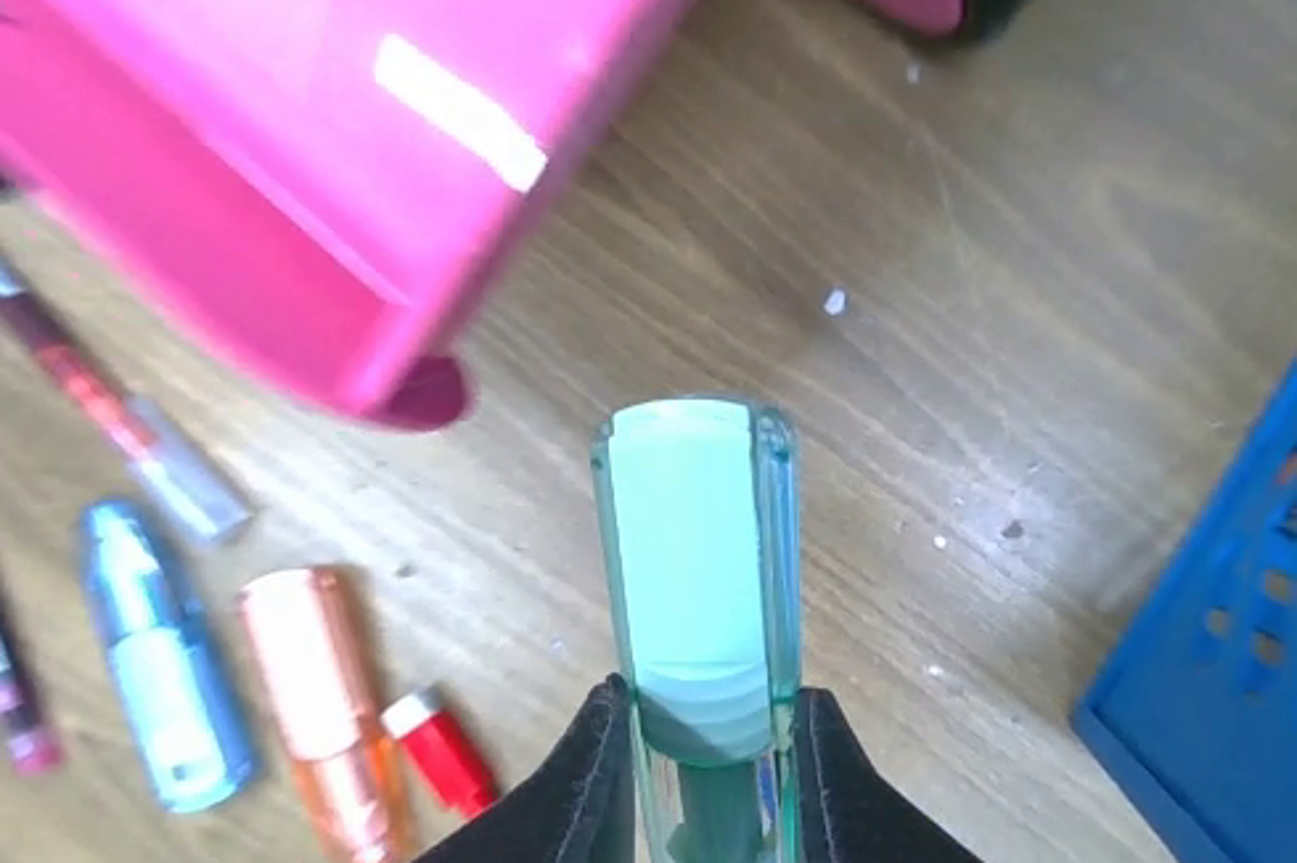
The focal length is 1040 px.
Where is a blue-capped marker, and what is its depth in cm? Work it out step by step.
Location: (165, 668)
Opposite edges: (107, 502), (216, 800)
Size in pixels = √((216 - 107)² + (800 - 502)²) = 317 px
Physical size ≈ 8.5 cm
Distance from the camera = focal length × physical size / size in pixels = 1040 × 8.5 / 317 = 27.9 cm
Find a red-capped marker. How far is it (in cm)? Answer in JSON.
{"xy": [419, 721], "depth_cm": 26.9}
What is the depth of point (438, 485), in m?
0.27
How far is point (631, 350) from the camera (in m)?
0.27
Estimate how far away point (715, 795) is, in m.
0.14
